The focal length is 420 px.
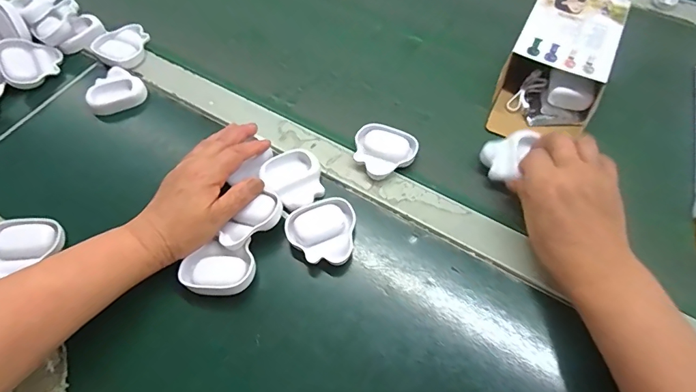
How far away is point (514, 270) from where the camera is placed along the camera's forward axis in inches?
14.36

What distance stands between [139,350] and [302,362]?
13.0 centimetres

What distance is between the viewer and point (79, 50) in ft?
1.695

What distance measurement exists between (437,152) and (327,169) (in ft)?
0.380

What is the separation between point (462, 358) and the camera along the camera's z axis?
0.333 m

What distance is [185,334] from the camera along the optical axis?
0.341 m

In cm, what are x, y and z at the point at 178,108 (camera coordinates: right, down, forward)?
(-19.3, -10.0, 47.6)

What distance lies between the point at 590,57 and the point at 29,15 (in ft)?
2.091

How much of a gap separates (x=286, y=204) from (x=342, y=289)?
9.3 cm

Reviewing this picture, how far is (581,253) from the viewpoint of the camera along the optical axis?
1.026 feet

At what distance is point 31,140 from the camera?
46.2cm

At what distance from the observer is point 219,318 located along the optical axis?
1.149 ft

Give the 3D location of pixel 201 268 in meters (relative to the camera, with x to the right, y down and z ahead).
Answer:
(-0.127, 0.063, 0.364)

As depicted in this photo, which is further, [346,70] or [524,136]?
[346,70]

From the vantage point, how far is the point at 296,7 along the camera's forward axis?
56.5 centimetres

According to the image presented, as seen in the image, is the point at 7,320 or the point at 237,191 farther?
the point at 237,191

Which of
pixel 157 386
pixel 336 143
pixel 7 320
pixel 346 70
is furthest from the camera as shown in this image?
pixel 346 70

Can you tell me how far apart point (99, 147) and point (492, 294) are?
0.429 m

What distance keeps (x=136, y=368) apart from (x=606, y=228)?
0.375 meters

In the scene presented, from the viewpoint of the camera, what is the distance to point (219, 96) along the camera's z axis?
0.486 m

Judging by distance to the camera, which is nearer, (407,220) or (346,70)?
(407,220)

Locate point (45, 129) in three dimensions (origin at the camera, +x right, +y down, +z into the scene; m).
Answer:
(-0.339, -0.075, 0.469)

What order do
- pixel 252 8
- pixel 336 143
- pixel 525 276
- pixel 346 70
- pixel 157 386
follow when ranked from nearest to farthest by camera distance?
pixel 157 386
pixel 525 276
pixel 336 143
pixel 346 70
pixel 252 8
